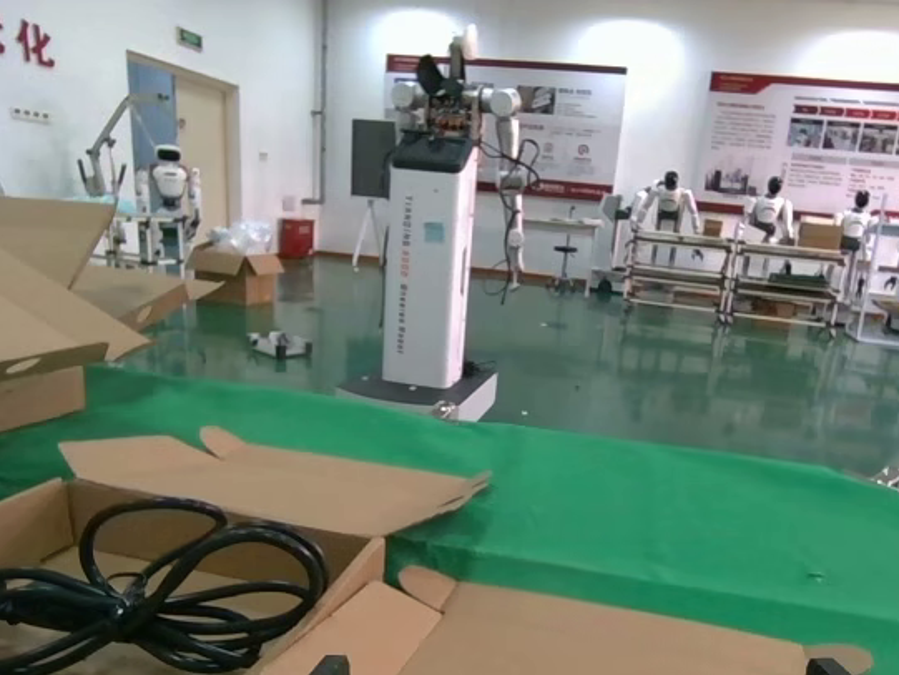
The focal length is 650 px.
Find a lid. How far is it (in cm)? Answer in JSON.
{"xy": [338, 494], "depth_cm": 55.6}
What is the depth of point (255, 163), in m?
6.27
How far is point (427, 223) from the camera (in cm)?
246.6
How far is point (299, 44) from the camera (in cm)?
651.2
